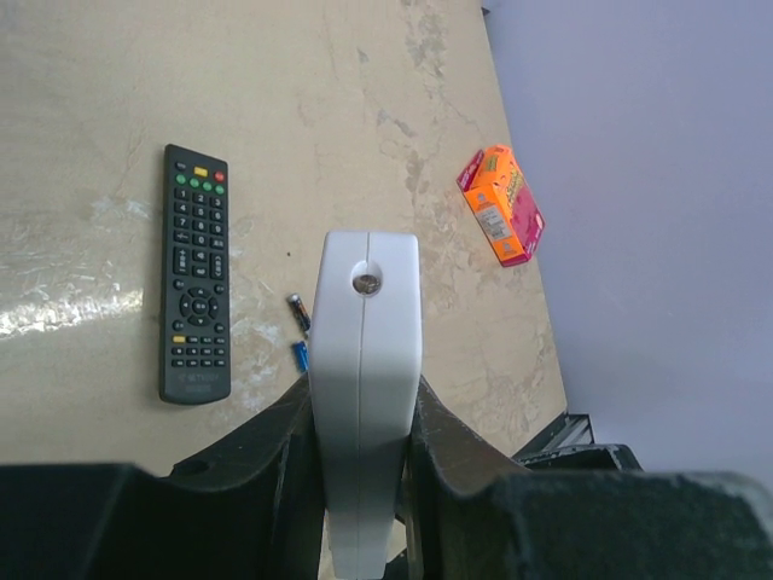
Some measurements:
Operator: Edge to edge, how wide is the long black remote in cm? A rough figure will do. Reply in plain English.
Robot: I'd say 4 cm.
Operator: How big is the long black remote along its longest side in cm? A rough figure will do. Reply in plain English.
Robot: Somewhere around 18 cm.
Operator: What's the distance to the long black remote from the camera position in cm? A rough figure will do. Reply in plain English.
Robot: It's 32 cm away.
